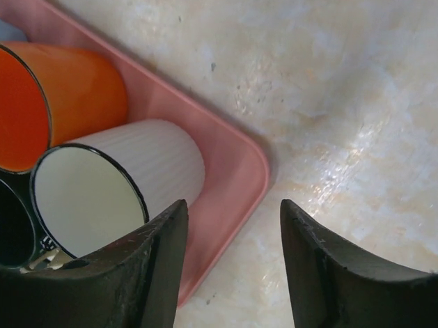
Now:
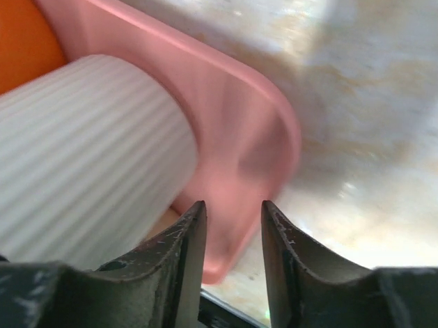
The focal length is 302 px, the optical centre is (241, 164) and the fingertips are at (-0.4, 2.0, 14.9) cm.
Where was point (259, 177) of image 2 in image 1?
[240, 201]
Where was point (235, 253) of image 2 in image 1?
[202, 275]
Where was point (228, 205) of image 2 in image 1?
[212, 224]
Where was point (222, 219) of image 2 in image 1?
[201, 239]
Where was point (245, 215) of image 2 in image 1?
[221, 234]
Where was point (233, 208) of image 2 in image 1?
[213, 228]
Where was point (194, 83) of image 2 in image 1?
[213, 142]
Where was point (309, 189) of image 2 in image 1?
[263, 220]
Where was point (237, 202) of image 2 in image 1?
[220, 223]
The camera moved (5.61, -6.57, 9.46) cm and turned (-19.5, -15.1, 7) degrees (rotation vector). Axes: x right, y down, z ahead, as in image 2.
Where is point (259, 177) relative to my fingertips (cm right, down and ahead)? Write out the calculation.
Same point in image 1: (240, 201)
Lens distortion: small
Corrected for the turn = (240, 201) rotated by (19.5, 15.1, -7) degrees = (321, 91)
Disparity in y = 91 - 177 = -86 px
Pixels from centre = 91 - 164 = -73 px
Depth = (focal length × move down - pixels from centre × move ahead) / disparity = (302 × (-6.57) - (-73) × 9.46) / (-86) = (-1984.14 - (-690.58)) / (-86) = -1293.56 / (-86) = 15.0 cm
Right of the camera = (x - centre x) × depth / focal length = (259 - 241) × 15.0 / 302 = 0.9 cm
Down from the camera = (y - centre y) × depth / focal length = (177 - 164) × 15.0 / 302 = 0.6 cm
From the fingertips = (right, down, depth) - fingertips = (0.9, 0.6, 15.0) - (-0.4, 2.0, 14.9) = (1.3, -1.4, 0.1) cm
Would the fingertips close on that exact spot? maybe
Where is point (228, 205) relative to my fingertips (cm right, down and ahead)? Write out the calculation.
Same point in image 1: (212, 224)
Lens distortion: small
Corrected for the turn = (212, 224) rotated by (19.5, 15.1, -7) degrees = (294, 118)
Disparity in y = 118 - 205 = -87 px
Pixels from centre = 118 - 164 = -46 px
Depth = (focal length × move down - pixels from centre × move ahead) / disparity = (302 × (-6.57) - (-46) × 9.46) / (-87) = (-1984.14 - (-435.16)) / (-87) = -1548.98 / (-87) = 17.8 cm
Right of the camera = (x - centre x) × depth / focal length = (228 - 241) × 17.8 / 302 = -0.8 cm
Down from the camera = (y - centre y) × depth / focal length = (205 - 164) × 17.8 / 302 = 2.4 cm
From the fingertips = (right, down, depth) - fingertips = (-0.8, 2.4, 17.8) - (-0.4, 2.0, 14.9) = (-0.4, 0.4, 2.9) cm
Would the fingertips close on that exact spot? no
